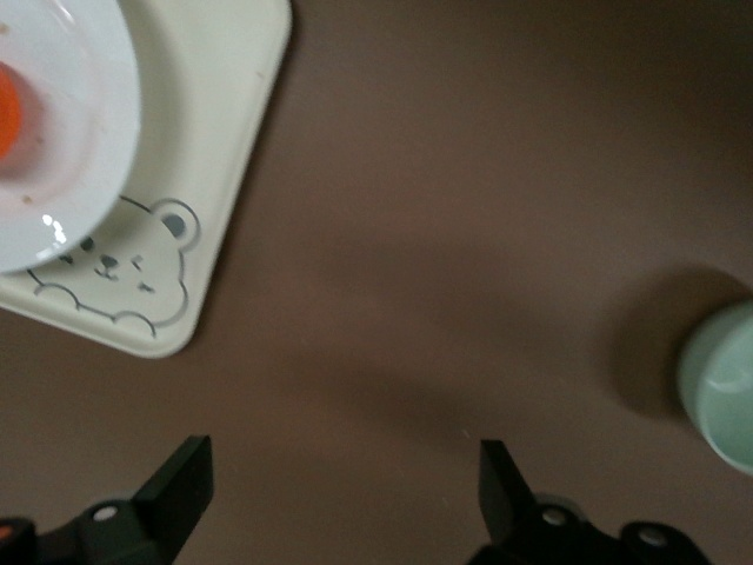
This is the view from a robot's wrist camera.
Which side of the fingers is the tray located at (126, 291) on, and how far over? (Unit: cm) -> left by 16.4
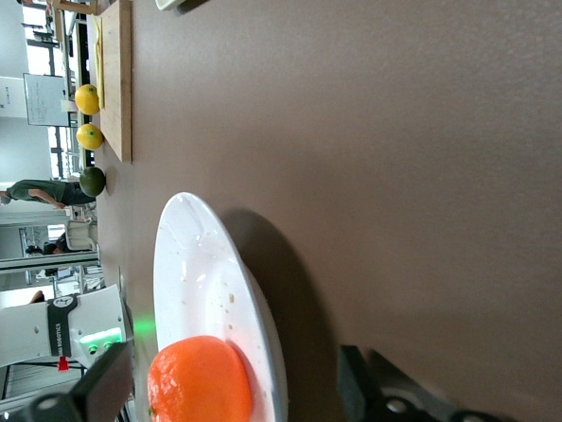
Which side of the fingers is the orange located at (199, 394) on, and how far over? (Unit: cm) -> left by 2.4
